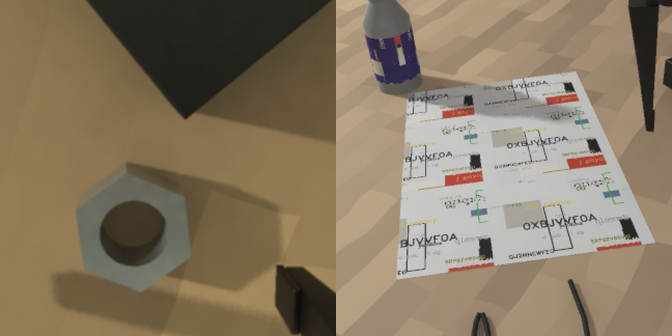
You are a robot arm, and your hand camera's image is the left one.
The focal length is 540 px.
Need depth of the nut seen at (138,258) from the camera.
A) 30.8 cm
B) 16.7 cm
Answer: B) 16.7 cm
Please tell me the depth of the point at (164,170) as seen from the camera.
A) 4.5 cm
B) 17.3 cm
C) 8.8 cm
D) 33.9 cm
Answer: B) 17.3 cm
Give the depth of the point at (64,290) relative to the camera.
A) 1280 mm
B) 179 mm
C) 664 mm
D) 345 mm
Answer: B) 179 mm
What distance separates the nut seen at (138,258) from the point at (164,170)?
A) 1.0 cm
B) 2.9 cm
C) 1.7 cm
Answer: B) 2.9 cm
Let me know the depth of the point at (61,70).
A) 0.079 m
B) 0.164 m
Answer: B) 0.164 m
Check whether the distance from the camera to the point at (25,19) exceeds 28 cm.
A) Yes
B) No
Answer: B) No
